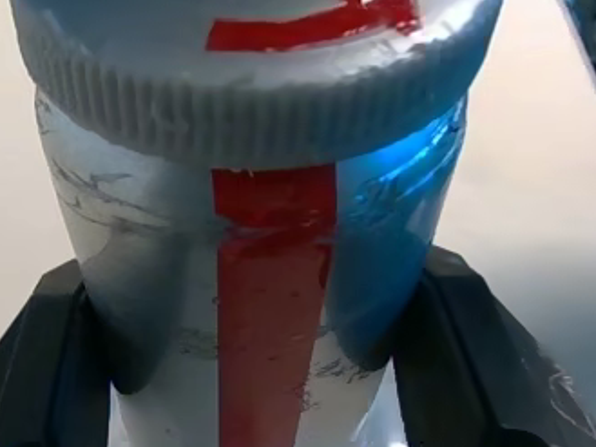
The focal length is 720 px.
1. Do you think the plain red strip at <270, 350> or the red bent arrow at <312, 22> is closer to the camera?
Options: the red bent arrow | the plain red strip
the red bent arrow
